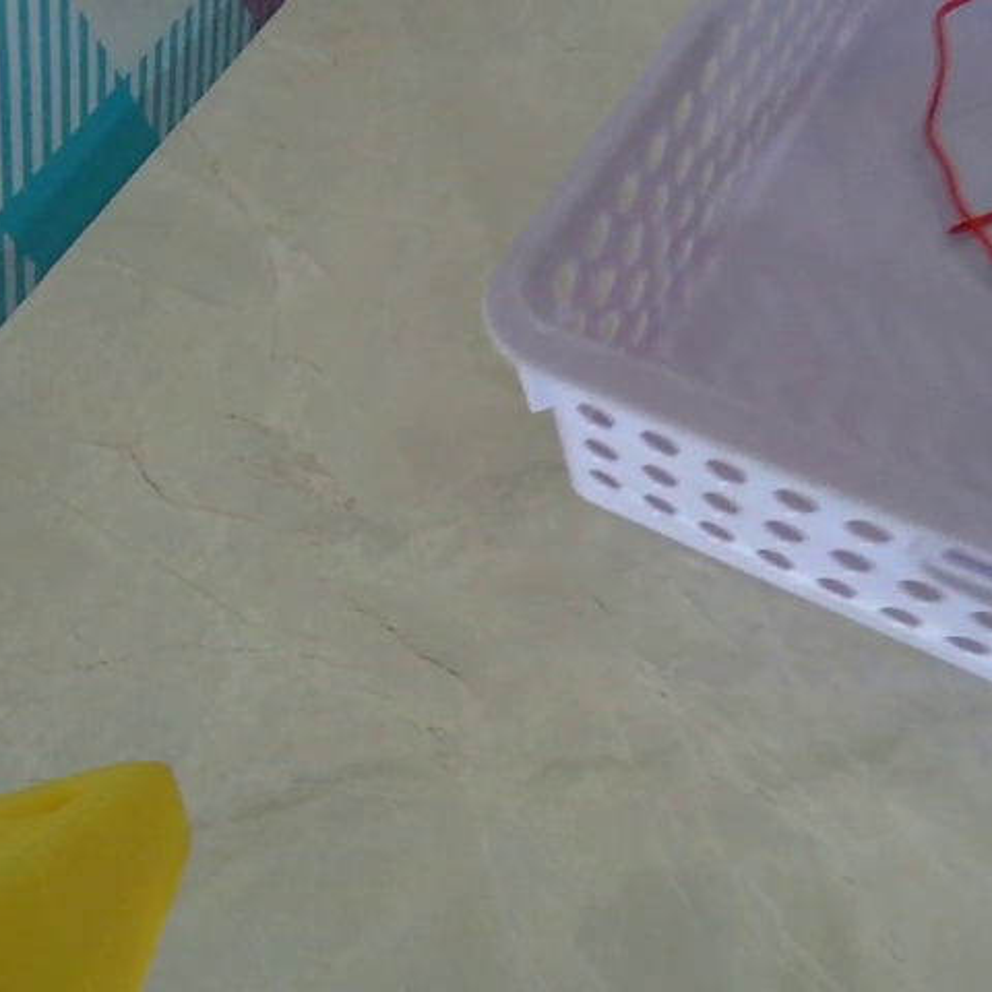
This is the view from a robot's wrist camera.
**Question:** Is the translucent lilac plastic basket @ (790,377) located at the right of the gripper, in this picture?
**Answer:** yes

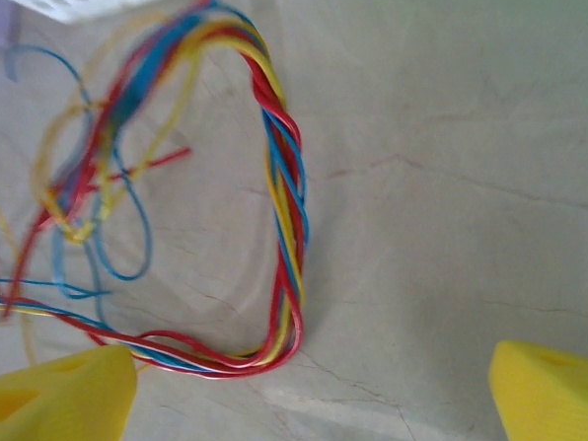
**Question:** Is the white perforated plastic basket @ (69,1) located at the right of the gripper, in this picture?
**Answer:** no

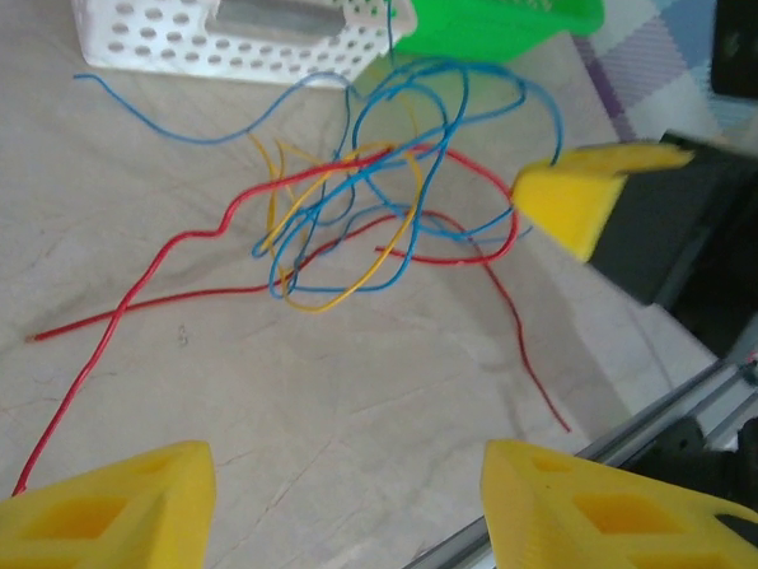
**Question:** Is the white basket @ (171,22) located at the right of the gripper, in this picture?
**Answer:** no

